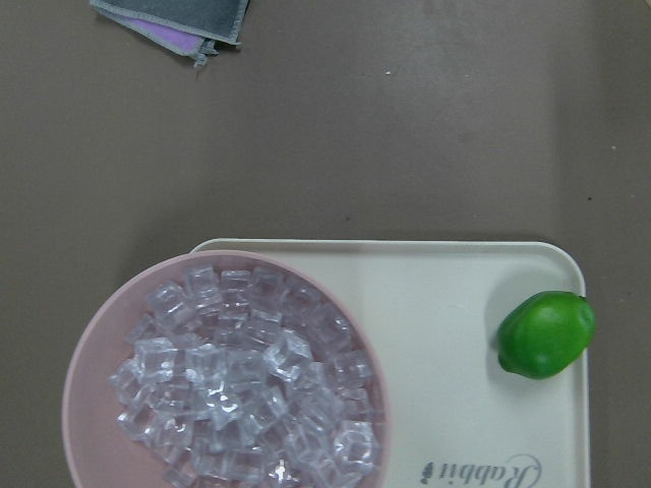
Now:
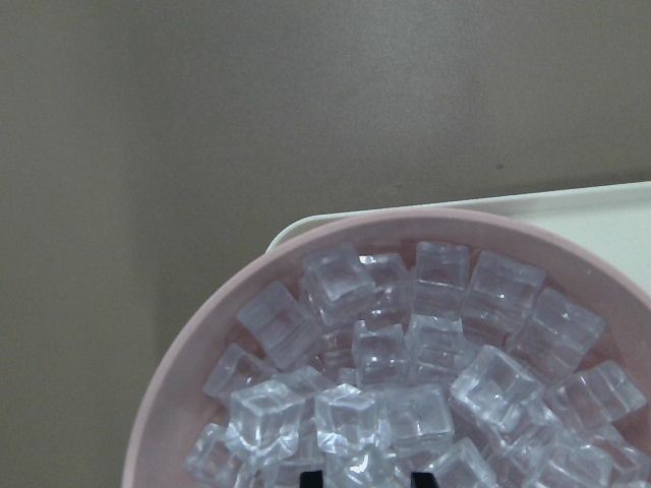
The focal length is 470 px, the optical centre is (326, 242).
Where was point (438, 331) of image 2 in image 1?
[264, 320]
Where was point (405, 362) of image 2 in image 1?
[242, 336]
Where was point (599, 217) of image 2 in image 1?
[408, 260]
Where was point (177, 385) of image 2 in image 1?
[104, 332]
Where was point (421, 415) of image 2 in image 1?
[248, 367]
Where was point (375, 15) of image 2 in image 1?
[281, 107]
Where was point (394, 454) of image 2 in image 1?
[228, 388]
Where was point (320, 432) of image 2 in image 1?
[187, 369]
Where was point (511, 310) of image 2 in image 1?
[303, 312]
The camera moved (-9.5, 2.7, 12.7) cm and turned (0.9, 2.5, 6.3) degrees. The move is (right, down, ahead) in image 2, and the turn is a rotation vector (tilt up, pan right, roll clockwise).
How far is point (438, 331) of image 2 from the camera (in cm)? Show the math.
Match in image 1: (264, 320)
Lens distortion: small
Corrected for the turn = (264, 320) rotated by (-0.9, -2.5, -6.3) degrees = (252, 336)
Parallax in x = 252 − 438 = -186 px
Pixels from centre = 252 − 326 = -74 px
Depth = (focal length × move right − pixels from centre × move ahead) / parallax = (470 × (-9.5) − (-74) × 12.7) / (-186) = (-4465 − (-939.8)) / (-186) = -3525.2 / (-186) = 19.0 cm
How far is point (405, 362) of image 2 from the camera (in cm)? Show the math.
Match in image 1: (242, 336)
Lens distortion: small
Corrected for the turn = (242, 336) rotated by (-0.9, -2.5, -6.3) degrees = (232, 354)
Parallax in x = 232 − 405 = -173 px
Pixels from centre = 232 − 326 = -94 px
Depth = (focal length × move right − pixels from centre × move ahead) / parallax = (470 × (-9.5) − (-94) × 12.7) / (-173) = (-4465 − (-1193.8)) / (-173) = -3271.2 / (-173) = 18.9 cm
